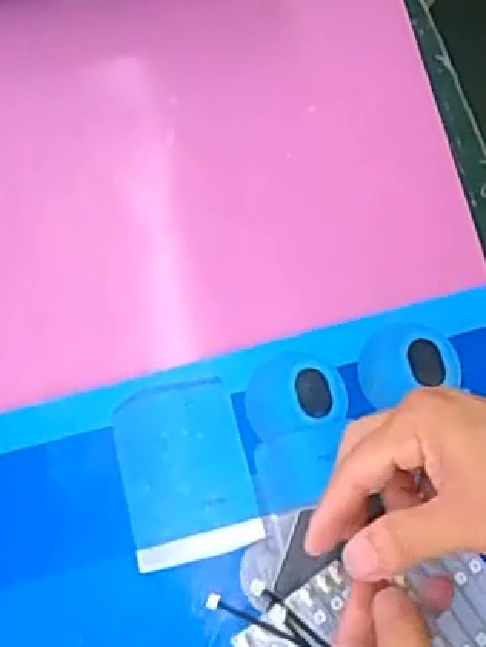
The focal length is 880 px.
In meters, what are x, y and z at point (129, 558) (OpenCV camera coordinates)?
(-0.060, 0.124, 0.481)

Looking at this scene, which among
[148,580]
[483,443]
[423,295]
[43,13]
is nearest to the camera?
[483,443]

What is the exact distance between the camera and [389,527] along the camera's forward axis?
0.35 m

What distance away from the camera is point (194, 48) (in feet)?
1.92

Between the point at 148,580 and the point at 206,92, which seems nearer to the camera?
the point at 148,580

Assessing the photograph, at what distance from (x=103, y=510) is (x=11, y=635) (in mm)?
76

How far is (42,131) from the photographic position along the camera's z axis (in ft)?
1.84

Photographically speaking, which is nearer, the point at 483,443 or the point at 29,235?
the point at 483,443

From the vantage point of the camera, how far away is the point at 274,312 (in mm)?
548

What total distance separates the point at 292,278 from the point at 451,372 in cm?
11.4

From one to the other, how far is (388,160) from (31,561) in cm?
31.9

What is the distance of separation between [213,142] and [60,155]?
10.0cm

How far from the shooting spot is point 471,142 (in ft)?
1.78

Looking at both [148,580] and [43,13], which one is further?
[43,13]

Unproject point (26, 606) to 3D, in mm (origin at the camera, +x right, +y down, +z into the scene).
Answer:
(-113, 147, 476)

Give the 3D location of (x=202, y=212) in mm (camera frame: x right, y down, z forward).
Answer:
(-27, -72, 567)

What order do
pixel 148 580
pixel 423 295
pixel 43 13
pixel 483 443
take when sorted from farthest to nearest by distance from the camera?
pixel 43 13 > pixel 423 295 > pixel 148 580 > pixel 483 443

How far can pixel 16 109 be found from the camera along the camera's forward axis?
0.56 m

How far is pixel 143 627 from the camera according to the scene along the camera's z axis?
18.54 inches

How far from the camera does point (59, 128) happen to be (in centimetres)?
56.3

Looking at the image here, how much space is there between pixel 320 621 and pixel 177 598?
0.08 metres

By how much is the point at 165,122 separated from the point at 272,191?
0.280 ft

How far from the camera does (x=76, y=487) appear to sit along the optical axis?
1.617ft
